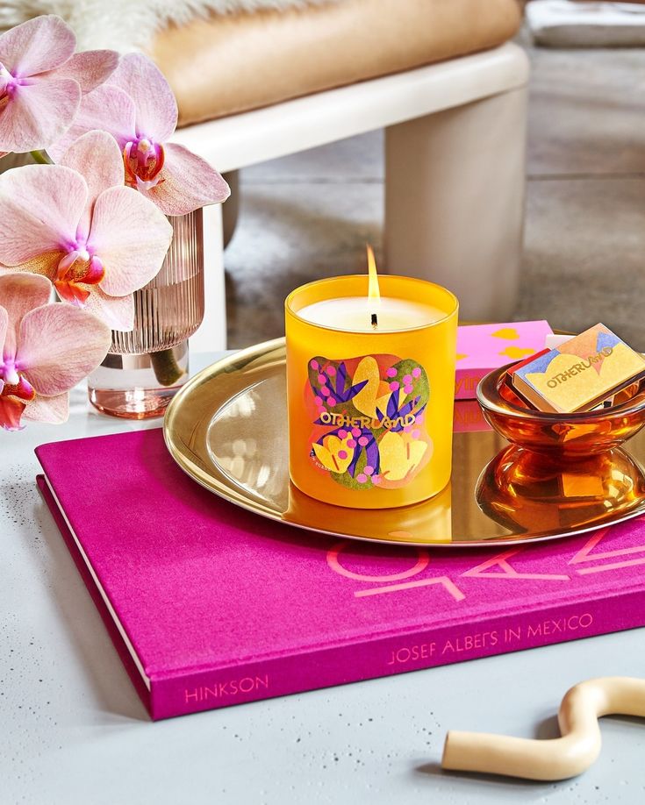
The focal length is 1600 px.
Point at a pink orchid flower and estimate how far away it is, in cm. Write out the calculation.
Pixel: (147, 138)
Edge pixels: (105, 83), (200, 206)
Size in pixels = √((200 − 105)² + (206 − 83)²) = 155 px
True size ≈ 7.3 cm
Distance = focal length × true size / size in pixels = 1600 × 7.3 / 155 = 75.4 cm
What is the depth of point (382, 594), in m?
0.722
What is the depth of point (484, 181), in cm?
188.4
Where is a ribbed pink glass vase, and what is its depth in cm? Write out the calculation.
Pixel: (156, 332)
Edge pixels: (121, 415), (200, 210)
Size in pixels = √((200 − 121)² + (415 − 210)²) = 220 px
True size ≈ 12.7 cm
Distance = focal length × true size / size in pixels = 1600 × 12.7 / 220 = 92.4 cm
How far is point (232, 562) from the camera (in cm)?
74.8
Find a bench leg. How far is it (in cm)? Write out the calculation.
Pixel: (461, 202)
Edge pixels: (461, 107), (462, 319)
Size in pixels = √((462 − 461)² + (319 − 107)²) = 212 px
True size ≈ 25.4 cm
Distance = focal length × true size / size in pixels = 1600 × 25.4 / 212 = 191.7 cm
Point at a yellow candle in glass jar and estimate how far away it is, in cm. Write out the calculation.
Pixel: (371, 389)
Edge pixels: (369, 507), (373, 281)
Size in pixels = √((373 − 369)² + (507 − 281)²) = 226 px
True size ≈ 10.9 cm
Distance = focal length × true size / size in pixels = 1600 × 10.9 / 226 = 77.2 cm
